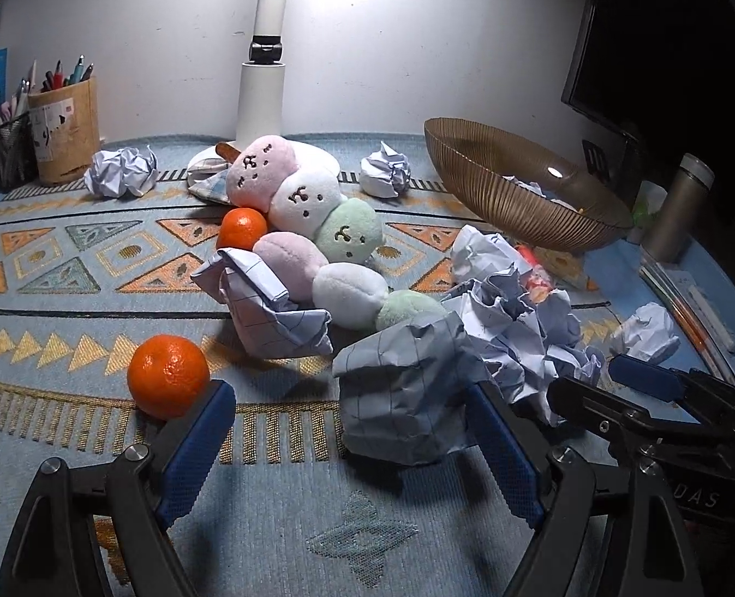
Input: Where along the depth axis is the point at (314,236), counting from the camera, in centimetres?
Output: 21.4
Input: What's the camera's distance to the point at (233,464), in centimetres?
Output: 12.3
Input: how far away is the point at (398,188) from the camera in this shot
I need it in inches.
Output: 12.5
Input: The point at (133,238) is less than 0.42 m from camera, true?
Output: Yes
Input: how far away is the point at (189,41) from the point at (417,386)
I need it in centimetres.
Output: 43.2
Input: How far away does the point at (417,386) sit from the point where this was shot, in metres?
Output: 0.111
